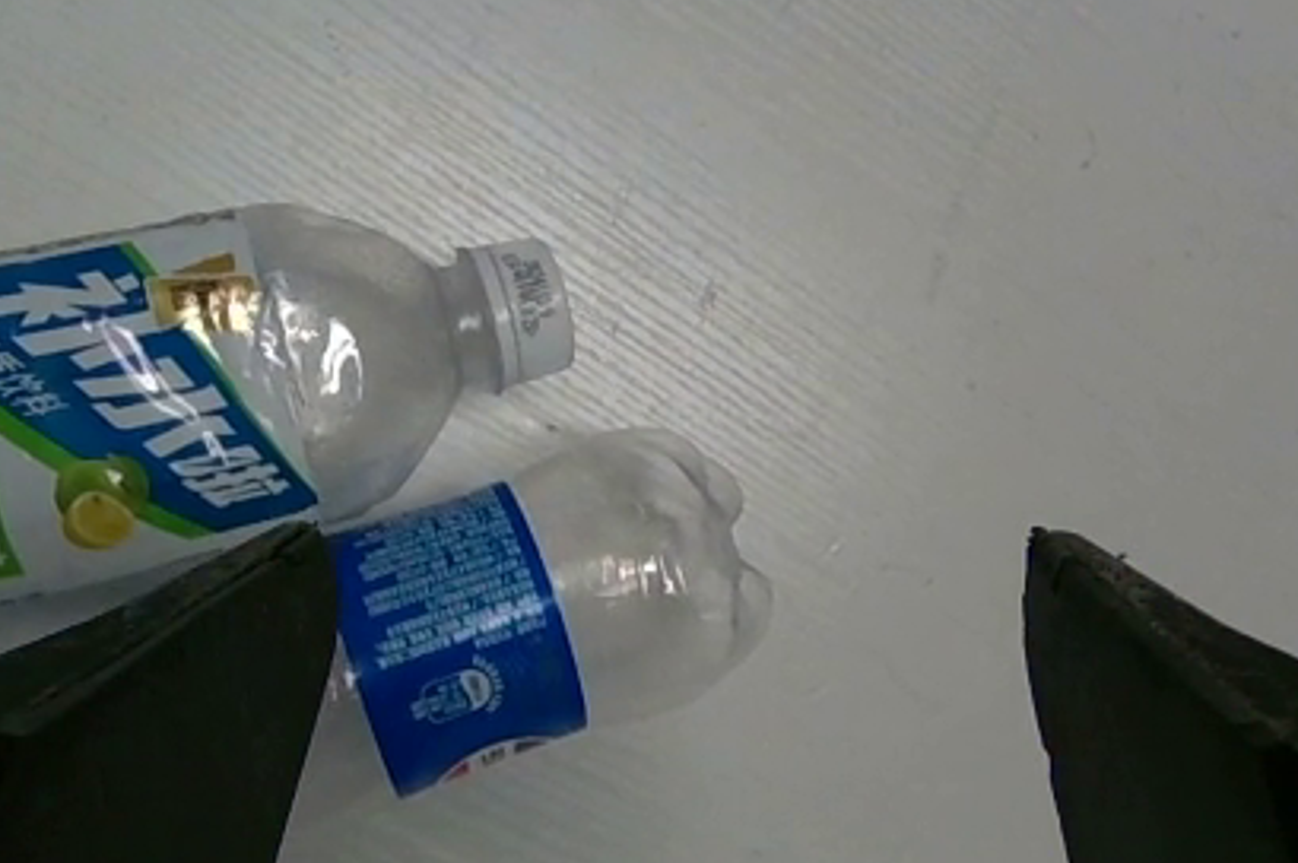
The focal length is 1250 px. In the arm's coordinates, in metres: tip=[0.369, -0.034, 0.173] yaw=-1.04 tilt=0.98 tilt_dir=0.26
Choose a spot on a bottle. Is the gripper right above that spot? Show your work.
Bottle: at (77, 414)
Going straight down, the gripper lands at: (495, 520)
Offset right in the image ~ -0.075 m
Offset up in the image ~ 0.020 m
Image right, in the arm's axes = (cos(yaw), sin(yaw)) = (cos(-1.04), sin(-1.04)) = (0.506, -0.862)
Image up, in the arm's axes = (-sin(yaw), cos(yaw)) = (0.862, 0.506)
Move = offset right * image right + offset up * image up = -0.075 * (0.506, -0.862) + 0.020 * (0.862, 0.506) = (-0.021, 0.075) m
Goal = tip + move = (0.369, -0.034) + (-0.021, 0.075) = (0.348, 0.041) m
Length of the move = sqrt((-0.021)**2 + 0.075**2) = 0.078 m
Lined up (within 0.02 m)? 0.078 >= 0.02, so no
